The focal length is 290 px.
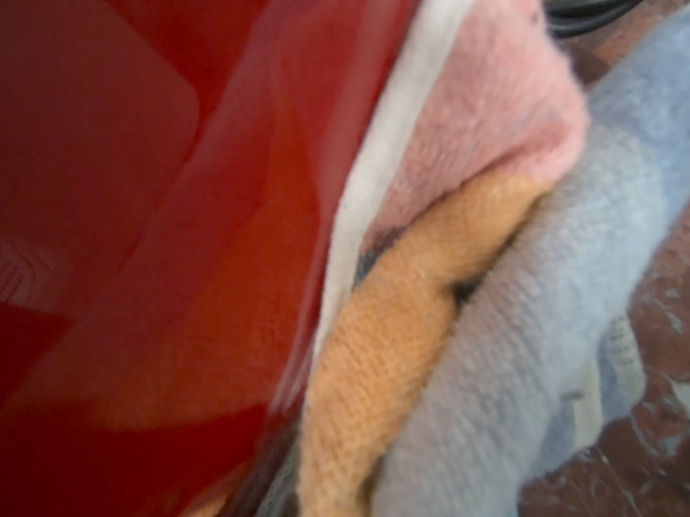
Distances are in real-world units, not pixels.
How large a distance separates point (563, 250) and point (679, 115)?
0.038 m

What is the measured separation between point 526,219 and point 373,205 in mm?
32

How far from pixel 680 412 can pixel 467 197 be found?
0.358 feet

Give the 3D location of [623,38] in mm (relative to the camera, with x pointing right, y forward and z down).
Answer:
(120, 121, -88)

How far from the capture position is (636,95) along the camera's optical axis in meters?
0.060

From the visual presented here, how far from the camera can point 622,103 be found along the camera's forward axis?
60mm

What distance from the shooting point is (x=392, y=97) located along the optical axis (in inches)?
2.35

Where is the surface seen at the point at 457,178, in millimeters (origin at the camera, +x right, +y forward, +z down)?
(23, 60, -15)

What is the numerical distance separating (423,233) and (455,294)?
0.048 feet

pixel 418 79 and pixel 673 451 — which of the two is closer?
pixel 418 79

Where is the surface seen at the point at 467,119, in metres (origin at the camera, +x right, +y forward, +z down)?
(0.024, 0.056, -0.025)

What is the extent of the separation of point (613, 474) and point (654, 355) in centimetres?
4.0

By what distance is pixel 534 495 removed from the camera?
0.094 meters

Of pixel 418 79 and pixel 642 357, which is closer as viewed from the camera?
pixel 418 79

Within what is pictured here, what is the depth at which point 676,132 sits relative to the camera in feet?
0.189

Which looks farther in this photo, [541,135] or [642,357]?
[642,357]

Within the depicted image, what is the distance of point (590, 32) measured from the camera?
4.91 inches

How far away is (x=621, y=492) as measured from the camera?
90 millimetres

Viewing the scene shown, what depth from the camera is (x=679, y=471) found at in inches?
3.50

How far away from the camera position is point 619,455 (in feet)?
0.303
